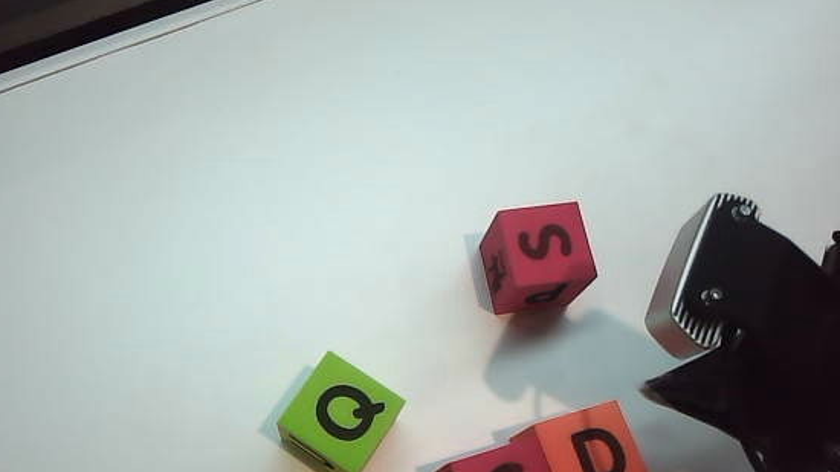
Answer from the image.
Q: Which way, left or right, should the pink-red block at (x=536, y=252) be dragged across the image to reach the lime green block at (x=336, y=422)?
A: left
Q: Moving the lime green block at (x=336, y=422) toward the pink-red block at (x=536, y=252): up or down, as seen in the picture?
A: up
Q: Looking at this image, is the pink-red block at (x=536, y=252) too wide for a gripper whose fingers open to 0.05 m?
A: yes
